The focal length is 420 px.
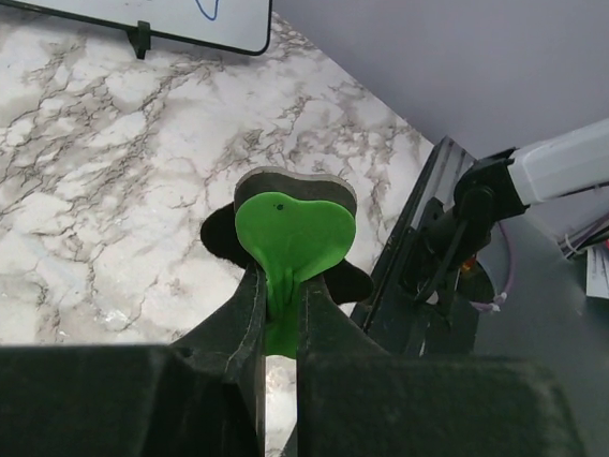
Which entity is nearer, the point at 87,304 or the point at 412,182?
the point at 87,304

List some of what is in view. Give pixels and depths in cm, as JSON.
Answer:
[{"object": "green heart-shaped eraser", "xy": [292, 227], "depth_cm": 11.9}]

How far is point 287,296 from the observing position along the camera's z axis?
0.128 meters

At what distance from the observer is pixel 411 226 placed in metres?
0.552

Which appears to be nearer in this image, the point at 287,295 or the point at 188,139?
the point at 287,295

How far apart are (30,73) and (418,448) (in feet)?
1.569

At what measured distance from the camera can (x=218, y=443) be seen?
2.45 inches

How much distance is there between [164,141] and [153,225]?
0.108 metres

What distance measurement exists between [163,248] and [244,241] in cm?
25.7

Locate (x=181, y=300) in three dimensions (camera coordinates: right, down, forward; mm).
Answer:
(-99, 58, 340)

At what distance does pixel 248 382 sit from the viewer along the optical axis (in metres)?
0.087

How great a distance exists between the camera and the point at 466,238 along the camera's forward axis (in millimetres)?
484

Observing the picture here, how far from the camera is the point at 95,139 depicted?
1.268 feet

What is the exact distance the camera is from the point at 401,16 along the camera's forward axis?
0.690m

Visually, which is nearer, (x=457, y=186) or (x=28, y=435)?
(x=28, y=435)

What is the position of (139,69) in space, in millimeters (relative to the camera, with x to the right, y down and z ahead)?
(-187, -181, 471)

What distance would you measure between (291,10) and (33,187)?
0.589 m

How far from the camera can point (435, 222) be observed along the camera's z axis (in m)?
0.528
